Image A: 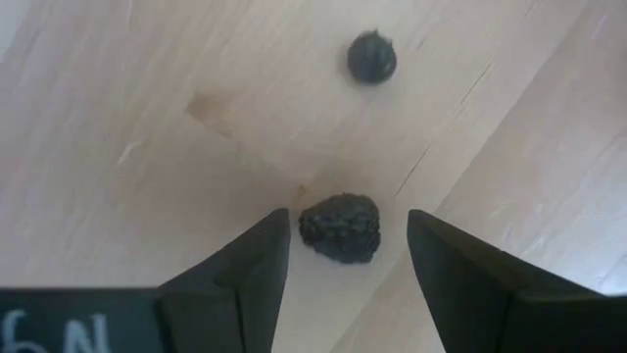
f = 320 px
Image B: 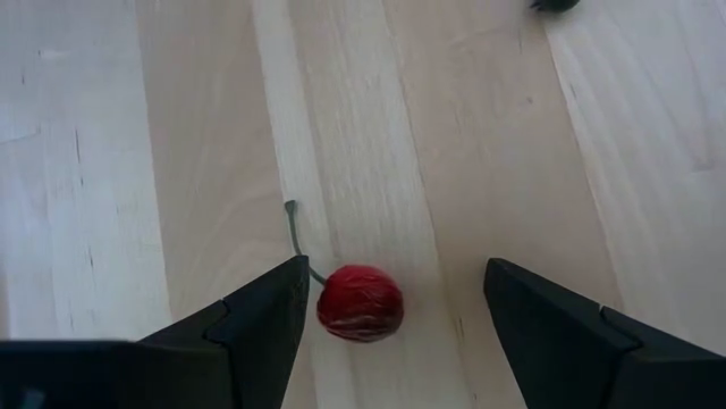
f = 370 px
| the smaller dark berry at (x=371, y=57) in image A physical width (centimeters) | 1.7 |
